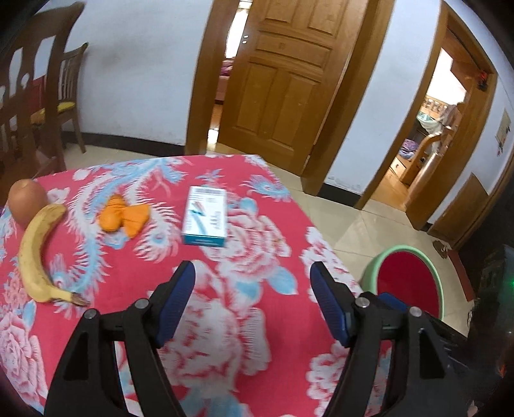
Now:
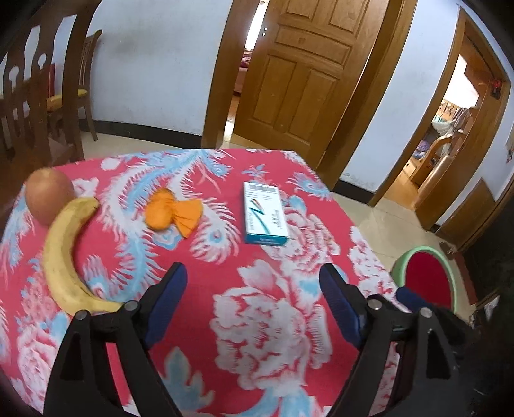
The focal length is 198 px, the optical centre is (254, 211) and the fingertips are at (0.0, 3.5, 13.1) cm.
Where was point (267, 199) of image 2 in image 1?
[212, 201]
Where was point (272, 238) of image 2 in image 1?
[209, 239]
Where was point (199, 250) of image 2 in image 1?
[142, 250]
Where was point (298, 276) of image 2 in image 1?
[236, 277]
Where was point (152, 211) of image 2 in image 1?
[104, 215]
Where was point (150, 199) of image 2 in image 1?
[106, 205]
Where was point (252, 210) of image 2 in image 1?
[192, 212]
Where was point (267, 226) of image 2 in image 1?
[204, 227]
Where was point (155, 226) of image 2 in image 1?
[106, 228]
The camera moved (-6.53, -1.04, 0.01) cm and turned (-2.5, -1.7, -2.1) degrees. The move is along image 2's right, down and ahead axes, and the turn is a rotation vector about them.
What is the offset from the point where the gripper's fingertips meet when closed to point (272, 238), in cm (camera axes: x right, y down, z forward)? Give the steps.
Match in image 1: (209, 239)
Lens distortion: small
Without the rotation = (209, 239) rotated by (2.5, 1.7, 2.1) degrees = (215, 229)
Shift in x = 215 - 272 = -57 px
Pixels from centre = 215 - 254 = -39 px
Depth = (focal length · move right - pixels from centre · move ahead) / shift = (198 · (-6.53) - (-39) · 0.01) / (-57) = (-1292.94 - (-0.39)) / (-57) = -1292.55 / (-57) = 22.7 cm
Right of the camera = (x - centre x) · depth / focal length = (272 - 254) · 22.7 / 198 = 2.1 cm
Down from the camera = (y - centre y) · depth / focal length = (238 - 211) · 22.7 / 198 = 3.1 cm
From the fingertips = (right, down, depth) - fingertips = (2.1, 3.1, 22.7) - (0.0, 3.5, 13.1) = (2.1, -0.4, 9.6) cm
Is that point where the fingertips would close? no
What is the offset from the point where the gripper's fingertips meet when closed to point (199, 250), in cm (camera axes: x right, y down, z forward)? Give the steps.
Match in image 1: (142, 250)
Lens distortion: too large to triangulate
Depth by eye ≈ 20.1 cm
Right of the camera ≈ -5.8 cm
Down from the camera ≈ 4.1 cm
From the fingertips = (right, down, depth) - fingertips = (-5.8, 4.1, 20.1) - (0.0, 3.5, 13.1) = (-5.8, 0.6, 7.0) cm
Is that point where the fingertips would close? no
